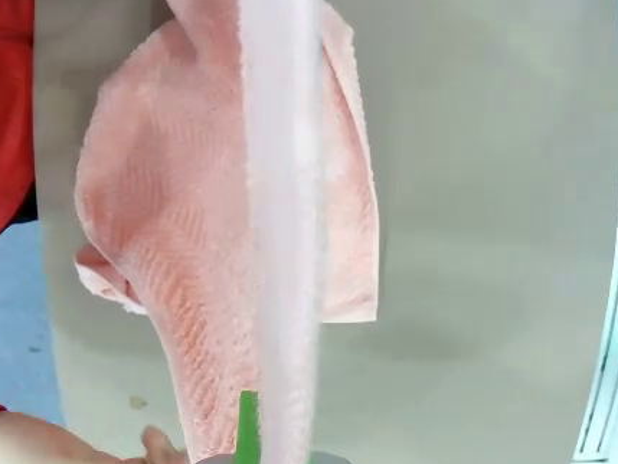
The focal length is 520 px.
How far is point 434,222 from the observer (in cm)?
47.7

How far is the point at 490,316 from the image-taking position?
19.11 inches

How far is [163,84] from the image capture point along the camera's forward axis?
0.411 meters

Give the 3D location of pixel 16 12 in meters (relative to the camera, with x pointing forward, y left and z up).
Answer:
(0.457, 0.300, 0.239)

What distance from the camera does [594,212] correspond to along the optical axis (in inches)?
18.04

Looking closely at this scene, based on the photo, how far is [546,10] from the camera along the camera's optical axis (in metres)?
0.431

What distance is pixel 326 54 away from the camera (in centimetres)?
40.7

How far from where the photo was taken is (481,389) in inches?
19.62

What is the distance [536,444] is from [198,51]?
0.515 meters

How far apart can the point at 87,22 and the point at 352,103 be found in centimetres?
29.0

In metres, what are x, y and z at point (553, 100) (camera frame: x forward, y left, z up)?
(0.446, -0.230, 0.127)

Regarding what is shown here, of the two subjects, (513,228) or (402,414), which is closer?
(513,228)

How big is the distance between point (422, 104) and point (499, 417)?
325 mm

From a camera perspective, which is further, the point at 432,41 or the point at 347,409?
the point at 347,409

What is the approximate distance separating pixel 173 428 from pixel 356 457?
0.676 ft

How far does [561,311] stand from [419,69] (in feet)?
0.886

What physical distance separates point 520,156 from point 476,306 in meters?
0.149

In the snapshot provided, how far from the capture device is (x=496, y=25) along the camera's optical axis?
44.0 centimetres

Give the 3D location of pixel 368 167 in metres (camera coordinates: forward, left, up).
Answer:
(0.450, -0.051, 0.056)

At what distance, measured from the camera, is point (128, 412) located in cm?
54.4

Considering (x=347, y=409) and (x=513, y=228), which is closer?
(x=513, y=228)
